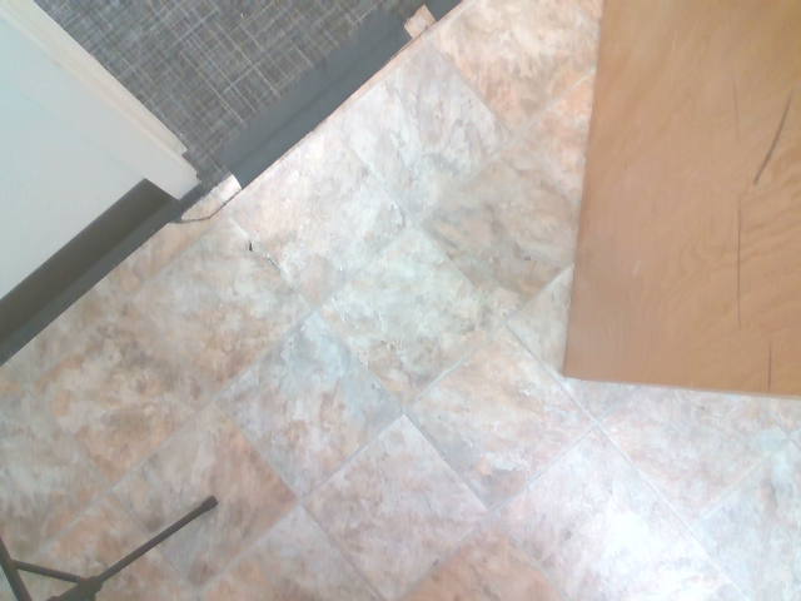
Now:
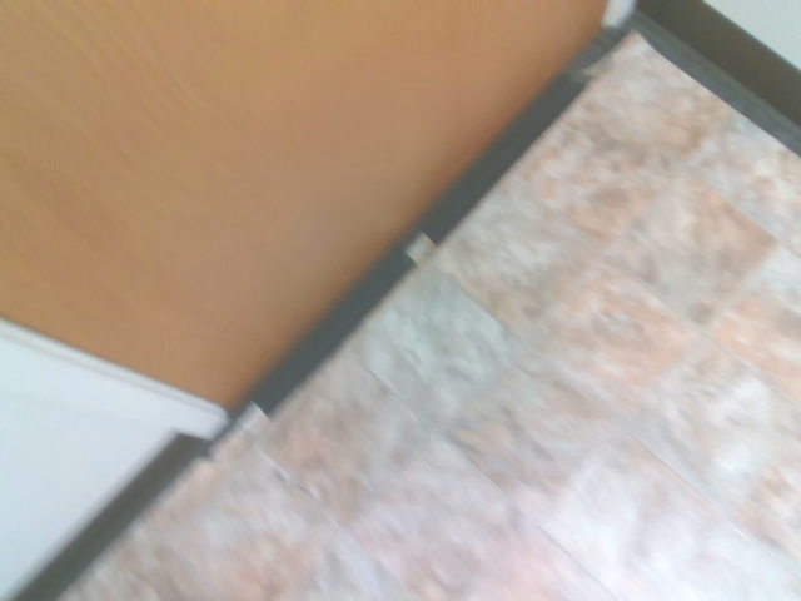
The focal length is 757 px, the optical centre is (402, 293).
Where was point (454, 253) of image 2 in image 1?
[455, 31]
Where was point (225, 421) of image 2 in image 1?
[195, 181]
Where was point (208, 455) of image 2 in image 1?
[175, 214]
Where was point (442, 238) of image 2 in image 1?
[444, 14]
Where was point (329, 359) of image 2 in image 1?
[310, 134]
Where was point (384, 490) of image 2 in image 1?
[355, 271]
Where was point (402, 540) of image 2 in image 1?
[367, 321]
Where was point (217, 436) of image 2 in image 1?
[184, 196]
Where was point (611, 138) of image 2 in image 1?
out of view
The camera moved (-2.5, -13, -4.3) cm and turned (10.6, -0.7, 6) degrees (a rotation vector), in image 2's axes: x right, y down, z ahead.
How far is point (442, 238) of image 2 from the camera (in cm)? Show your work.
Match in image 1: (444, 14)
Lens distortion: small
Without the rotation = (444, 14) rotated by (-10.6, 0.7, -6) degrees = (430, 161)
Parallax in y = 161 - 238 = -77 px
Pixels from centre = 161 - 293 = -132 px
Depth = (focal length * move down - pixels from centre * move ahead) / parallax = (757 * (-13) - (-132) * (-4.3)) / (-77) = (-9841 - 567.6) / (-77) = -10408.6 / (-77) = 135.2 cm
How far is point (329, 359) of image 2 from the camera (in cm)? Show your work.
Match in image 1: (310, 134)
Lens distortion: small
Without the rotation = (310, 134) rotated by (-10.6, 0.7, -6) degrees = (313, 286)
Parallax in y = 286 - 359 = -73 px
Pixels from centre = 286 - 293 = -7 px
Depth = (focal length * move down - pixels from centre * move ahead) / parallax = (757 * (-13) - (-7) * (-4.3)) / (-73) = (-9841 - 30.1) / (-73) = -9871.1 / (-73) = 135.2 cm
